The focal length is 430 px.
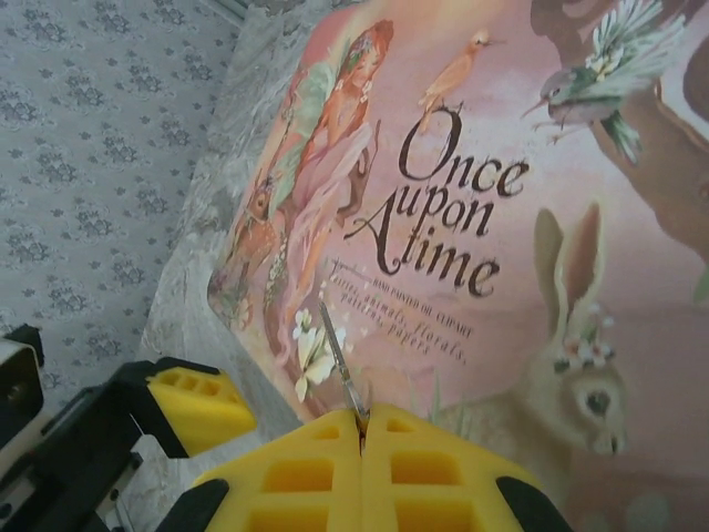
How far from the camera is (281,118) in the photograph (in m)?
0.244

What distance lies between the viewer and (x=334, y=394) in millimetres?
148

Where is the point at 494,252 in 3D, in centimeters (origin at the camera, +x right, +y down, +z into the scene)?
(3.7, -0.4, 11.7)

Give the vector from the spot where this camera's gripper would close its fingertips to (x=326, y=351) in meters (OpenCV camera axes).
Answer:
(-0.012, -0.004, 0.065)

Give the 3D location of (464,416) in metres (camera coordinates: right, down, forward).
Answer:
(0.028, 0.038, 0.110)

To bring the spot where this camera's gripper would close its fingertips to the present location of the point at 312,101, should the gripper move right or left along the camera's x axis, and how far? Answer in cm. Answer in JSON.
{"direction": "left", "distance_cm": 2.3}

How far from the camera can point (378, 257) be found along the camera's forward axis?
15.1 centimetres

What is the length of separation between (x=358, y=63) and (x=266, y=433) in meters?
0.261

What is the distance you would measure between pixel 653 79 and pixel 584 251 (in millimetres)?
42

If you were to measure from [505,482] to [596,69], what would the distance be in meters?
0.102

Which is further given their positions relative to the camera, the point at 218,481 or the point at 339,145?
the point at 339,145

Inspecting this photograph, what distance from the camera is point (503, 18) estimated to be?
0.137 meters

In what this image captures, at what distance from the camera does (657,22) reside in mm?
100

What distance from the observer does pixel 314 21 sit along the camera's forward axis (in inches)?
18.32

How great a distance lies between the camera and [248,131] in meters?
0.521

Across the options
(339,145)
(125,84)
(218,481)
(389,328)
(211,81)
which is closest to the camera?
(218,481)

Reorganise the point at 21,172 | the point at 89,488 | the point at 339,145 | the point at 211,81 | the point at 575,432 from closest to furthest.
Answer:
the point at 575,432 < the point at 339,145 < the point at 89,488 < the point at 21,172 < the point at 211,81

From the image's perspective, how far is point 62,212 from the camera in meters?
0.605

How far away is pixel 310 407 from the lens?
15.6cm

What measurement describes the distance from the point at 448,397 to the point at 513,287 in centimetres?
3.4

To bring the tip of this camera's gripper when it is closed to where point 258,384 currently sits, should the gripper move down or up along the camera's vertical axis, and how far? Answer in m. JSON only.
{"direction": "down", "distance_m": 0.059}

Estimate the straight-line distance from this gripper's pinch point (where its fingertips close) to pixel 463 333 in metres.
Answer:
0.041

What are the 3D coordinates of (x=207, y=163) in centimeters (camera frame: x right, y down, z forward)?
(-20.9, -14.5, 60.8)

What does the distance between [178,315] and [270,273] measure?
375 mm

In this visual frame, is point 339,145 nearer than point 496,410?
No

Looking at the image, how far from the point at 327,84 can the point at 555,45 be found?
12.1cm

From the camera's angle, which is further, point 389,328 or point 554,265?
point 389,328
